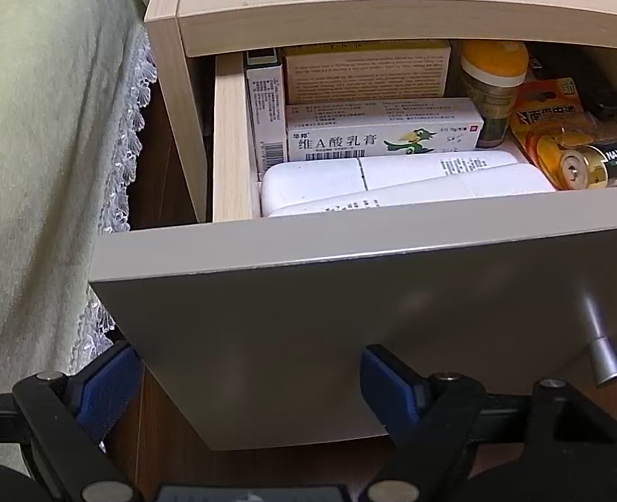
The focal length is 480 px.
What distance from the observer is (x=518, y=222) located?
0.116m

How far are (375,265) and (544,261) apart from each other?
4.8cm

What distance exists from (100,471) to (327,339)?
8.5 cm

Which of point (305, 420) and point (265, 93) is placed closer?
point (305, 420)

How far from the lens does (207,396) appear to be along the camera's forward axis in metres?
0.162

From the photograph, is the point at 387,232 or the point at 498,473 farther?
the point at 387,232

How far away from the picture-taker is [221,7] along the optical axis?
20.0 cm

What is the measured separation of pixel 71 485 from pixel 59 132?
0.412 metres

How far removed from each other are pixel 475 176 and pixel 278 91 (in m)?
0.119

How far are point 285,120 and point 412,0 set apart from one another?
0.369ft

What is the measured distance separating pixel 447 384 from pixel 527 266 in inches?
1.65

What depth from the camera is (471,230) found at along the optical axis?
115 millimetres

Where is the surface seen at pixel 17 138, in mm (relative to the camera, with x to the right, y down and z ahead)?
(-236, -92, 346)

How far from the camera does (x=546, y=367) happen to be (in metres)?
0.171

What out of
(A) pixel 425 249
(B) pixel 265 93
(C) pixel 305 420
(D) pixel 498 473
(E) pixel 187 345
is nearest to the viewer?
(D) pixel 498 473

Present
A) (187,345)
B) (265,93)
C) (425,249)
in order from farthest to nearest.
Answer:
(265,93), (187,345), (425,249)

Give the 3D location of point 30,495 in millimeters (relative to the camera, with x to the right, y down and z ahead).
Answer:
(-38, 35, 56)

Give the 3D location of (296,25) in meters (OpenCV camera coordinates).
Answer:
(-0.004, -0.100, 0.204)

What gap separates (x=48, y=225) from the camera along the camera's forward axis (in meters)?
0.372

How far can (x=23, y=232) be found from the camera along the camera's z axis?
1.087 feet

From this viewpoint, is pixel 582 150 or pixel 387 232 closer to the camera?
pixel 387 232

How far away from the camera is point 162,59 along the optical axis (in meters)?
0.208

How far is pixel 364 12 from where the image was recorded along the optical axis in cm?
20.4
